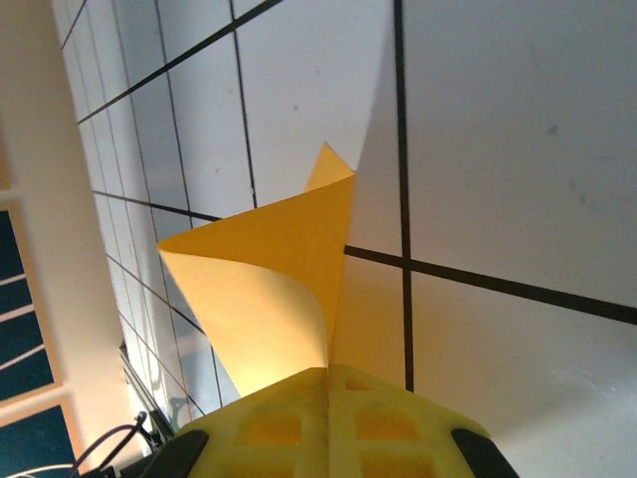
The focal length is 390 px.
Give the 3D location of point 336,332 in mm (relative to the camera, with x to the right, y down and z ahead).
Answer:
(8, 39, 174)

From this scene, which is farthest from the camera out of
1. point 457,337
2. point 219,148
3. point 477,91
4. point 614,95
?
point 219,148

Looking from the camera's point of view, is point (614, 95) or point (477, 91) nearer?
point (614, 95)

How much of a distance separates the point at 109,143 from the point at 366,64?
0.40m

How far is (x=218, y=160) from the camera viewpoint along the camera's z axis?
0.23m

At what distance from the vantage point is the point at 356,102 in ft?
0.45

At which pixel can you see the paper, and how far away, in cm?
(269,269), 12.7 cm

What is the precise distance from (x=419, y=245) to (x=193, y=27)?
7.25 inches

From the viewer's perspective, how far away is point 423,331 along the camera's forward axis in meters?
0.14

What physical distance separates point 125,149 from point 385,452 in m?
0.41

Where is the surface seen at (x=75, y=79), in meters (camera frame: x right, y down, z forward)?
(-0.323, -0.218, 0.517)

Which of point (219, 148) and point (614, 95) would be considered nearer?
point (614, 95)

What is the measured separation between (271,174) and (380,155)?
0.07 m

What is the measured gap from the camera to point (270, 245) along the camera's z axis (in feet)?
0.43

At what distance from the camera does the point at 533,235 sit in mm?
98

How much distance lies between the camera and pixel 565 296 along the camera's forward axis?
96 mm

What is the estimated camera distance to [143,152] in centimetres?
34.5

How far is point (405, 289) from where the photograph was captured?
0.14 meters
